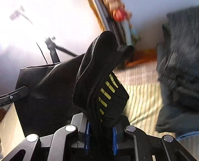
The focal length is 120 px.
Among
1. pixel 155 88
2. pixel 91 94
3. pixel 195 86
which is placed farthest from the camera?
pixel 155 88

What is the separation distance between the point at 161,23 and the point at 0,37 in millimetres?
646

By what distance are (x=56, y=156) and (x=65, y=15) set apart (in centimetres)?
44.4

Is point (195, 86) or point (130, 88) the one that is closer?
point (195, 86)

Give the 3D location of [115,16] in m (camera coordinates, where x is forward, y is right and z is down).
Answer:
(0.307, 0.044, -0.176)

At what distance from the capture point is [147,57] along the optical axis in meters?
0.385

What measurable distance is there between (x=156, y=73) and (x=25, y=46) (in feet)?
1.728

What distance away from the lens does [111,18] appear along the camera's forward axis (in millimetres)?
327

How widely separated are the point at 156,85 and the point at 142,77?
2.28 inches

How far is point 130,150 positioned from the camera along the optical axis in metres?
0.066

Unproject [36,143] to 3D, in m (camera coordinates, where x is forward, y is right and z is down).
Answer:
(0.062, -0.038, 0.039)

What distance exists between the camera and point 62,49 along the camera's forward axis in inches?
17.27

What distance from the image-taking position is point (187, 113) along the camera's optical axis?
15.0 cm

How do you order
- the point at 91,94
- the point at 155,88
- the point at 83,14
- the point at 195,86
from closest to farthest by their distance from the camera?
1. the point at 91,94
2. the point at 195,86
3. the point at 155,88
4. the point at 83,14

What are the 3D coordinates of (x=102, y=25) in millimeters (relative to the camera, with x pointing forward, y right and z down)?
(353, 9, -167)

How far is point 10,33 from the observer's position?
0.397 meters

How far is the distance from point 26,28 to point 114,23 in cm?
34.3

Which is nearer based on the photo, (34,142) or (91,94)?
(34,142)

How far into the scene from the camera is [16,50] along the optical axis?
0.473 meters

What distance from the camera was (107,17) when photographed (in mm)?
322

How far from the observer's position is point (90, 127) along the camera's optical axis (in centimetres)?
8.6

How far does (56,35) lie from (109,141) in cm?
46.4
